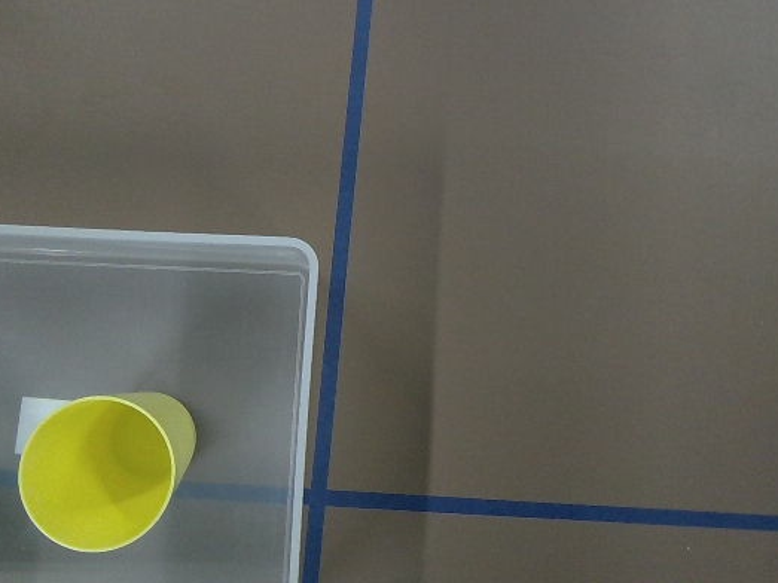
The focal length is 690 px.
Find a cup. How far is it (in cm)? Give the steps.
Location: (106, 463)
Edge pixels: (35, 430), (170, 498)
Span in the image = √((170 - 35)² + (498 - 430)²) = 151 px
Actual span ≈ 8.6 cm
Distance from the camera = focal length · actual span / span in the image = 690 · 8.6 / 151 = 39.3 cm
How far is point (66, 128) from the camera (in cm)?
44.7
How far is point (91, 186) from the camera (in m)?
0.444
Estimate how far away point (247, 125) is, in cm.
45.6
